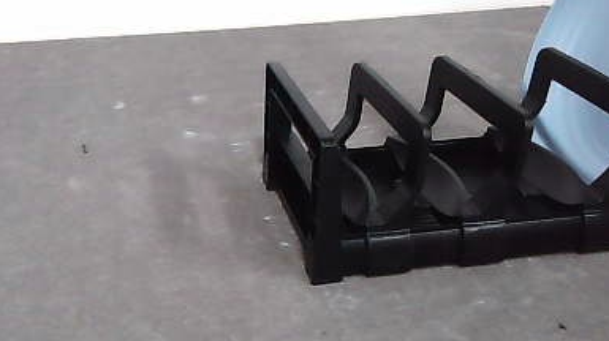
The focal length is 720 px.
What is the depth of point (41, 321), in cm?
34.7
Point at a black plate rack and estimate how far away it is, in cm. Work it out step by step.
Pixel: (412, 201)
Edge pixels: (479, 78), (488, 262)
Apparent size = √((488 - 479)² + (262 - 78)²) = 184 px
Real size ≈ 10.1 cm
Distance from the camera = focal length · real size / apparent size = 720 · 10.1 / 184 = 39.5 cm
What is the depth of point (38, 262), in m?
0.392
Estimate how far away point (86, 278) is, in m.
0.377
